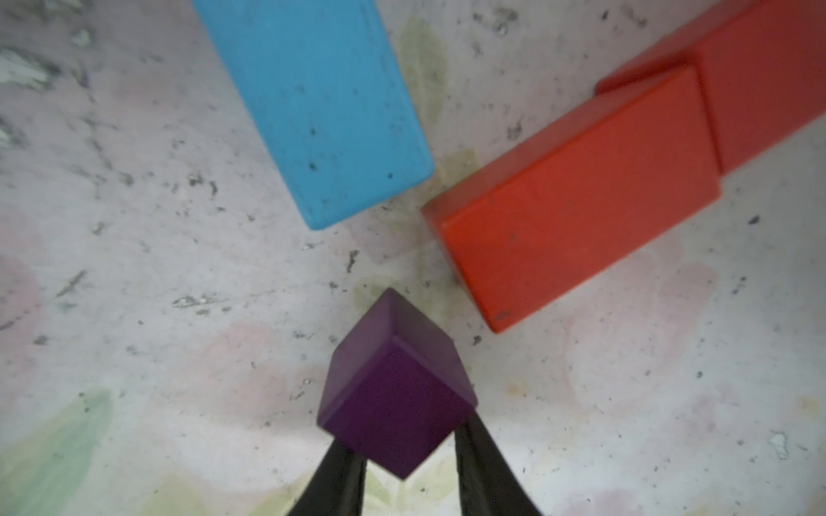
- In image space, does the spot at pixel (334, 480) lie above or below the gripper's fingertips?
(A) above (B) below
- B
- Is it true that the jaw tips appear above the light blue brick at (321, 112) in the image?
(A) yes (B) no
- B
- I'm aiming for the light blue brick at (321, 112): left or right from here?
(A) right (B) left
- B
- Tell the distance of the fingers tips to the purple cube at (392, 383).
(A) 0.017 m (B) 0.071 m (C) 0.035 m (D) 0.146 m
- C
